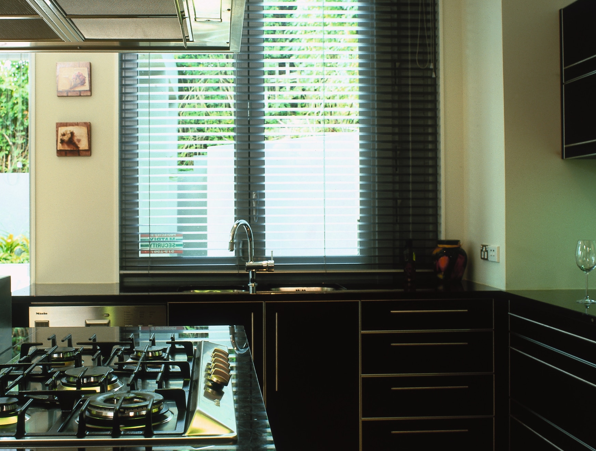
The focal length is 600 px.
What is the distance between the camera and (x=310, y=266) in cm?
359

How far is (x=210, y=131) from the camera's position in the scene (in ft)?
11.6

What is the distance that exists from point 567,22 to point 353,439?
2.36 metres

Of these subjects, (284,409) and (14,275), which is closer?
(284,409)

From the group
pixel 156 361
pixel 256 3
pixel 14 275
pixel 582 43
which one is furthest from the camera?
pixel 14 275

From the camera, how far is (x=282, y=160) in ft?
11.8

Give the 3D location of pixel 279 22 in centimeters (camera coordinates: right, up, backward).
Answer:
(-11, 121, -355)

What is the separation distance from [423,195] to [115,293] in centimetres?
188

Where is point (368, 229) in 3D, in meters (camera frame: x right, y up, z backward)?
(0.42, -0.02, -3.65)

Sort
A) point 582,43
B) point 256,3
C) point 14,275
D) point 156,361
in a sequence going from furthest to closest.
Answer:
point 14,275, point 256,3, point 582,43, point 156,361

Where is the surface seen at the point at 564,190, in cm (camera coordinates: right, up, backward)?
(138, 18, -326)

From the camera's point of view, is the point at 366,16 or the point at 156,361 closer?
the point at 156,361

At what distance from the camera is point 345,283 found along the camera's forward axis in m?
3.52

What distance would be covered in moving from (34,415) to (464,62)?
3286mm

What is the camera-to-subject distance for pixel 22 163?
737 cm

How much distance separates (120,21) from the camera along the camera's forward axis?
1.57 m

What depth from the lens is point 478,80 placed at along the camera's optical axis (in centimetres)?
349

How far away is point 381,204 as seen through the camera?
3645 millimetres

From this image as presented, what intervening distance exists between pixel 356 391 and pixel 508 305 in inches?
33.8

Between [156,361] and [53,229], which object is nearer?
[156,361]

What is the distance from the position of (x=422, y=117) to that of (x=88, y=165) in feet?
6.57

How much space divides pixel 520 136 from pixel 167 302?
200 centimetres

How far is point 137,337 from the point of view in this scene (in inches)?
71.1
